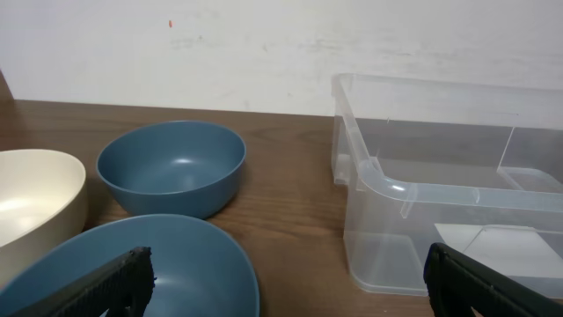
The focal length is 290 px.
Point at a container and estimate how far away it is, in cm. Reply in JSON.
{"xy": [449, 148], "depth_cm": 45.8}
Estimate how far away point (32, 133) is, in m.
0.477
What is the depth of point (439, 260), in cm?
8.2
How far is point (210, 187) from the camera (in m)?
0.297
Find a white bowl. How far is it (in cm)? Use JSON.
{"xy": [44, 207], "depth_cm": 33.3}
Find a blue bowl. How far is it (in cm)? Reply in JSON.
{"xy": [171, 165], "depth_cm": 40.2}
